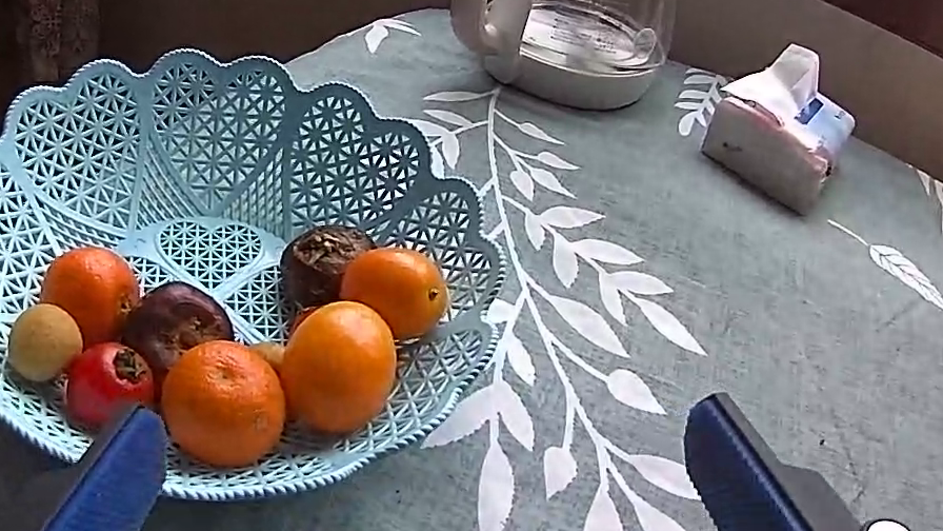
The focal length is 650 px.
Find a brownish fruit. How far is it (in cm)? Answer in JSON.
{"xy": [312, 267], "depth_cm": 25.7}
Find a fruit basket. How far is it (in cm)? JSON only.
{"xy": [188, 166], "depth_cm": 29.3}
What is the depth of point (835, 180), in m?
0.444
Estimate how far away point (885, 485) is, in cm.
22.5
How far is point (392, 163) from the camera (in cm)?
29.8
